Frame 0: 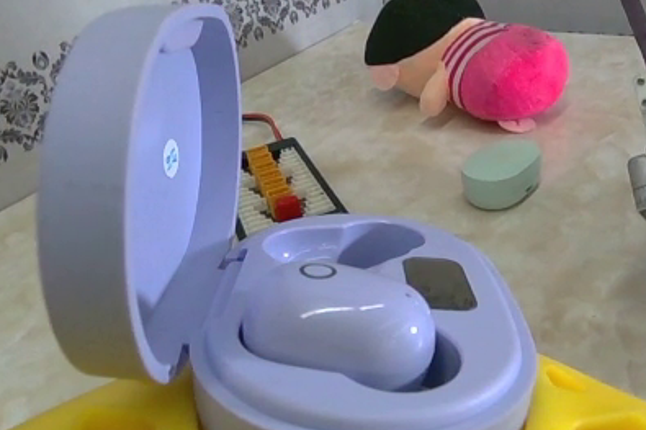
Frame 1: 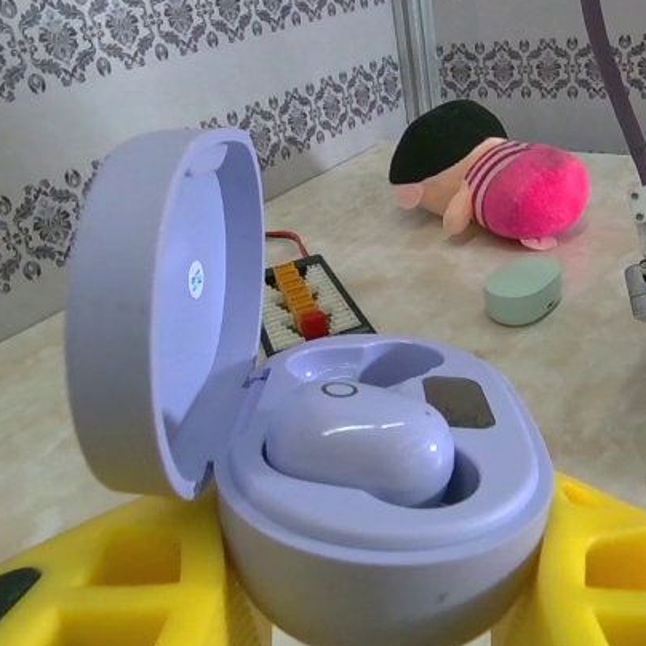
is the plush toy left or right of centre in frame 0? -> right
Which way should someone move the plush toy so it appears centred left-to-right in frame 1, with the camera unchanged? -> left
